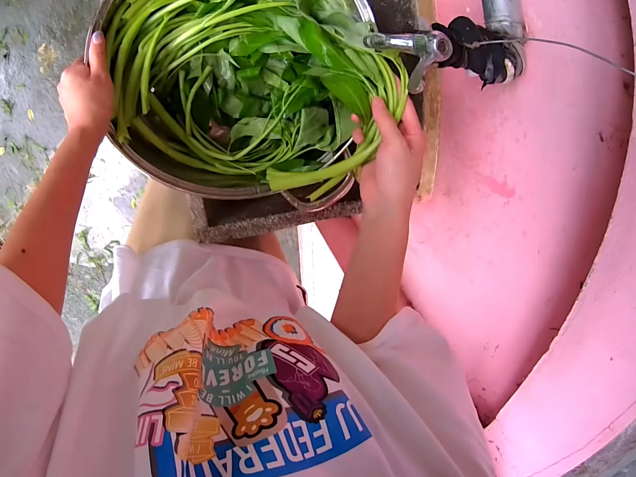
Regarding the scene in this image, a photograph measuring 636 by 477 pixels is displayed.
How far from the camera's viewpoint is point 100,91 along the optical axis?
25.0cm

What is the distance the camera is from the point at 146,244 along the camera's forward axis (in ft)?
1.654

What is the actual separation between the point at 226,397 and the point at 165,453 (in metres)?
0.087

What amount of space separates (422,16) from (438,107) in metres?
0.165

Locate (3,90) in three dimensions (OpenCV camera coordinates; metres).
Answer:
(-1.243, -0.639, 0.728)

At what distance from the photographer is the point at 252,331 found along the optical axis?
11.33 inches

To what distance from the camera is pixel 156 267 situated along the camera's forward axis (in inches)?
17.75

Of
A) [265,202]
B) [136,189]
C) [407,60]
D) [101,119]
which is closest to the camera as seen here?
[101,119]

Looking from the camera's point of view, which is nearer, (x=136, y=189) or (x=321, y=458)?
(x=321, y=458)

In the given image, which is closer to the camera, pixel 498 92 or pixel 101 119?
pixel 101 119

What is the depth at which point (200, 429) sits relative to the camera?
0.593 ft

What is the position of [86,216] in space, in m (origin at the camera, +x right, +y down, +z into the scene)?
(-1.001, -0.102, 1.139)

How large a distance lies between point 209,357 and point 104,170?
119.9 cm

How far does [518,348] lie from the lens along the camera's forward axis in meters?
0.411

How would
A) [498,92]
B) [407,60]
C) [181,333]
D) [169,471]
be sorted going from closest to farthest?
[169,471]
[181,333]
[407,60]
[498,92]

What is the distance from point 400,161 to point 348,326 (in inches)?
7.12

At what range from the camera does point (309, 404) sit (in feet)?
0.679

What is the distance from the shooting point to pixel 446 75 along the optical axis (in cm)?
47.4

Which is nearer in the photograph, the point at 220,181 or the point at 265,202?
the point at 220,181

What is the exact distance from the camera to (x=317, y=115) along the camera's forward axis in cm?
40.9

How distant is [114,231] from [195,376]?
51.88 inches

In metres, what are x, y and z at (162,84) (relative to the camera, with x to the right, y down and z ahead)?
(-0.204, -0.215, 0.369)

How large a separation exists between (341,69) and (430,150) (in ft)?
1.015
